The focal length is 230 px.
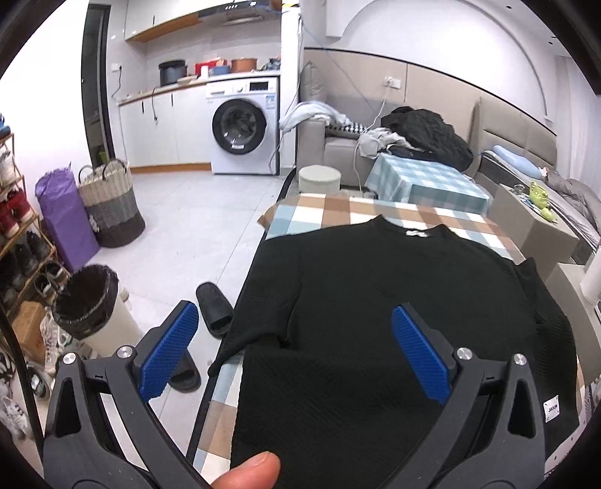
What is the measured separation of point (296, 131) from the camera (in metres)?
1.799

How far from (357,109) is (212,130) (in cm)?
158.6

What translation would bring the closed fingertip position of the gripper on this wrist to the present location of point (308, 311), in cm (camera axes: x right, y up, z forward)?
(2.7, -9.4, 27.1)

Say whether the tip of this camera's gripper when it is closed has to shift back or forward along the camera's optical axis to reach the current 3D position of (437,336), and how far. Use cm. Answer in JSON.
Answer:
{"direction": "back", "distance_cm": 5.1}

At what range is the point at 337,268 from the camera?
1.633ft

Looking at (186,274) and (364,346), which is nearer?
(364,346)

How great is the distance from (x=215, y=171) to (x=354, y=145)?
54.21 inches

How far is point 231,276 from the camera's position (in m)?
1.223

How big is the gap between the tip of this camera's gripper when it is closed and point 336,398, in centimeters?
23.6

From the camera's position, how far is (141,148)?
2.072 metres

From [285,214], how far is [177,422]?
0.860 meters

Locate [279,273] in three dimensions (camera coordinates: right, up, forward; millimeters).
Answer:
(-30, -69, 471)

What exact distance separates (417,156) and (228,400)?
2039 mm

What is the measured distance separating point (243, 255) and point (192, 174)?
4.973ft

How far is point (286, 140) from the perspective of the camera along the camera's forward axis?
1950 millimetres

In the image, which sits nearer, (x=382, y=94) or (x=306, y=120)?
(x=306, y=120)

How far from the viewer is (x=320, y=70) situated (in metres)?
2.048

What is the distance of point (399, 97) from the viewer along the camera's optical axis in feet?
7.032

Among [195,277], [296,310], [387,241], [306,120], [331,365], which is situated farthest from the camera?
[306,120]

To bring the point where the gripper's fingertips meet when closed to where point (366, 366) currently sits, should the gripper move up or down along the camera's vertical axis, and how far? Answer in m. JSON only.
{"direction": "down", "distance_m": 0.159}

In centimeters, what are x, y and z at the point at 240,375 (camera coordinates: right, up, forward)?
(-8.5, -21.7, 31.9)

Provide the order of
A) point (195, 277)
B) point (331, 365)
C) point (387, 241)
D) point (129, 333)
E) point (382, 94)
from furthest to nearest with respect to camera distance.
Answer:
1. point (382, 94)
2. point (195, 277)
3. point (129, 333)
4. point (387, 241)
5. point (331, 365)

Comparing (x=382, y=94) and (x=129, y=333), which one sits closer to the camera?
(x=129, y=333)

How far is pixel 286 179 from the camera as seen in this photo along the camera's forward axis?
2086 millimetres

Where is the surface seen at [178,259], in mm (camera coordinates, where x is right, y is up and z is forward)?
(-706, -125, 1301)

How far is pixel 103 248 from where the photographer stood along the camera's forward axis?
4.326 feet

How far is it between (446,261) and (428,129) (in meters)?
1.781
